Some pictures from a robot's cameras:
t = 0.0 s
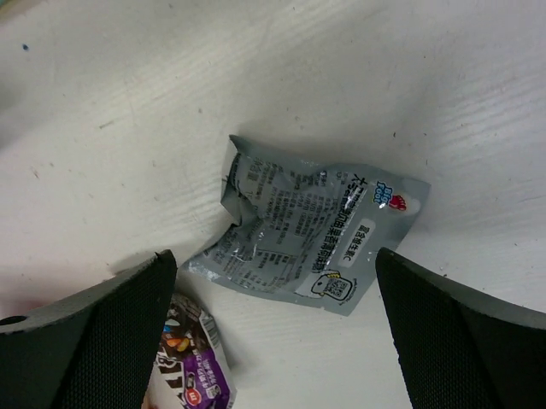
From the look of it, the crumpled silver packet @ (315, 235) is sixteen centimetres from the camera.
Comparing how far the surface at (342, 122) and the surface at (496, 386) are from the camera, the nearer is the surface at (496, 386).
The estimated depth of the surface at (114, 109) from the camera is sixteen centimetres.
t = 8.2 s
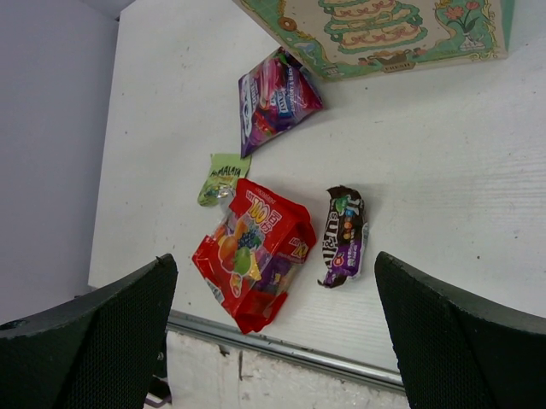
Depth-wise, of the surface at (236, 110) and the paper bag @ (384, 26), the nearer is the paper bag @ (384, 26).
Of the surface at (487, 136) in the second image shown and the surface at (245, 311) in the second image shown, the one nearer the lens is the surface at (487, 136) in the second image shown.
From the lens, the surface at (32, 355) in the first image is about seven centimetres away.
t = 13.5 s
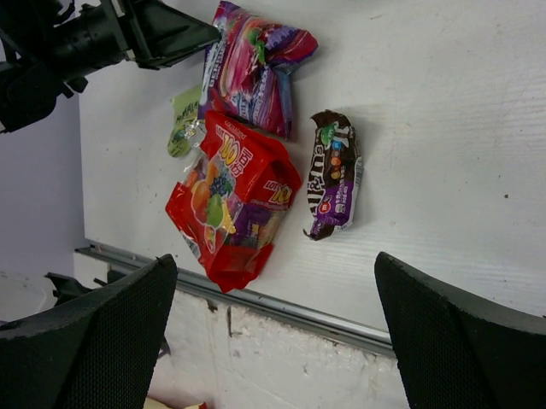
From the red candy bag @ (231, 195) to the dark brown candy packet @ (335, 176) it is ten centimetres.
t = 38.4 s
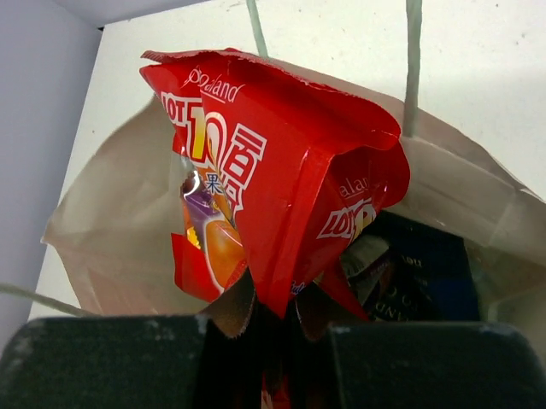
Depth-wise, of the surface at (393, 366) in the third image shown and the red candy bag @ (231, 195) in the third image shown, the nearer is the surface at (393, 366) in the third image shown.
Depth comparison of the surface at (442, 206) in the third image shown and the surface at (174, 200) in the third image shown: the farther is the surface at (174, 200) in the third image shown.
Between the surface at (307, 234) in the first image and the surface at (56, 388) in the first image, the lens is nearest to the surface at (56, 388) in the first image.
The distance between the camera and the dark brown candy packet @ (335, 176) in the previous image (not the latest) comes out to thirty centimetres.
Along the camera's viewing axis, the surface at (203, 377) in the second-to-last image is forty-eight centimetres out.
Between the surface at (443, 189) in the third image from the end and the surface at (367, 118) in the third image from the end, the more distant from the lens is the surface at (367, 118) in the third image from the end.
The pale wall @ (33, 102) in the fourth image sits sixty-nine centimetres from the camera.
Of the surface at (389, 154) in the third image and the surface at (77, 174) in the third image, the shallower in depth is the surface at (389, 154) in the third image.
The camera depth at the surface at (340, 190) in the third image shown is twenty-nine centimetres.
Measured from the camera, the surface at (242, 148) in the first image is fifteen centimetres away.
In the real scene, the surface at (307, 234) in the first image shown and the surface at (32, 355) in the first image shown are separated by eleven centimetres, point to point.
